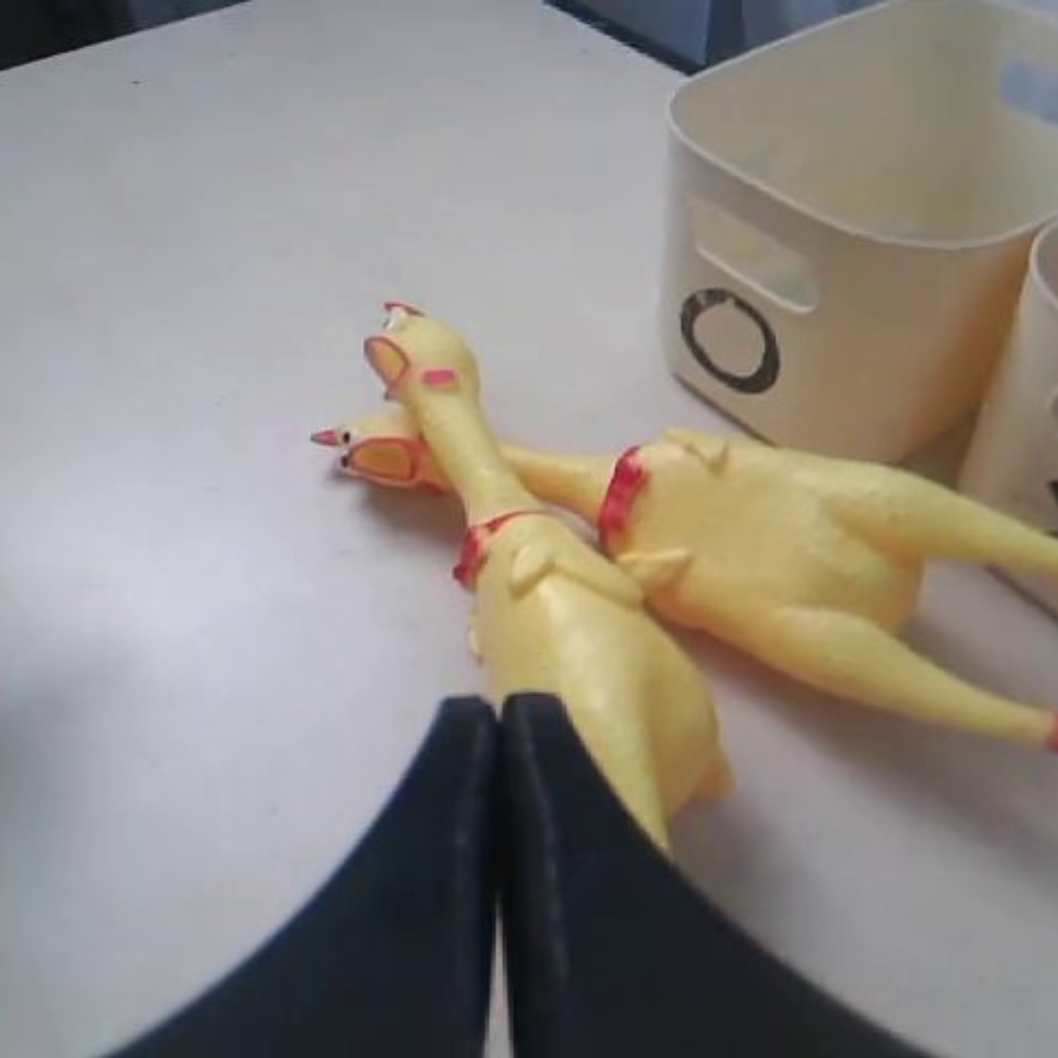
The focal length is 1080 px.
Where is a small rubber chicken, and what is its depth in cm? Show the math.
Pixel: (783, 552)
Edges: (816, 687), (889, 467)
Apparent size = √((889 - 816)² + (687 - 467)²) = 232 px
Actual size ≈ 8.8 cm
Distance = focal length × actual size / apparent size = 1080 × 8.8 / 232 = 41.0 cm
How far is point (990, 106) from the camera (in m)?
0.621
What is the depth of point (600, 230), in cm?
70.2
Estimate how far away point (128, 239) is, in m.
0.704
